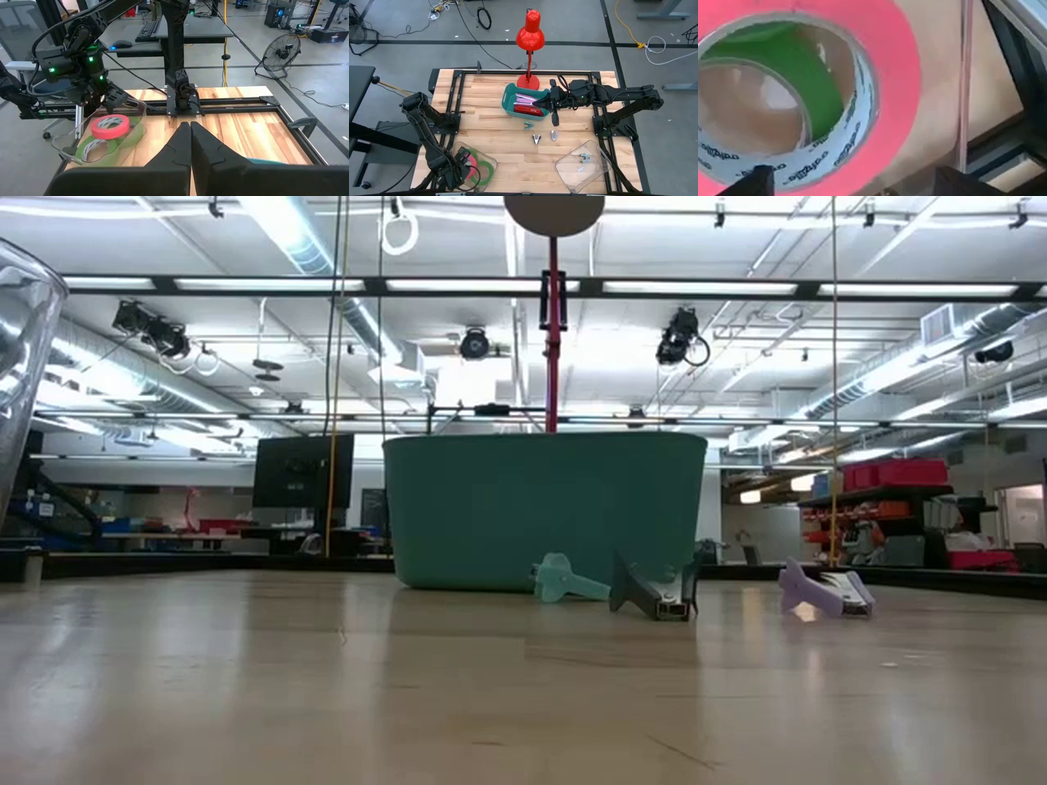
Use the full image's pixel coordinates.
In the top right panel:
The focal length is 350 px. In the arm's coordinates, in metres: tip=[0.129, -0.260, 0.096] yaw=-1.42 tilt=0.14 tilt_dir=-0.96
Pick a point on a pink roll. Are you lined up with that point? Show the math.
Pink roll: pixel (768, 87)
Spot straight below the gripper: (826, 115)
Error right in the image ≈ -0.030 m
Error up in the image ≈ 0.013 m
Image right, in the arm's axes = (cos(yaw), sin(yaw)) = (cos(-1.42), sin(-1.42)) = (0.150, -0.989)
Image up, in the arm's axes = (-sin(yaw), cos(yaw)) = (0.989, 0.150)
Move = error right · image right + error up · image up = -0.030 · (0.150, -0.989) + 0.013 · (0.989, 0.150) = (0.008, 0.032) m
Target = tip + move = (0.129, -0.260) + (0.008, 0.032) = (0.137, -0.228) m
Distance to move = √(0.008² + 0.032²) = 0.033 m
Lined up (within 0.02 m)? 0.033 ≥ 0.02, so no
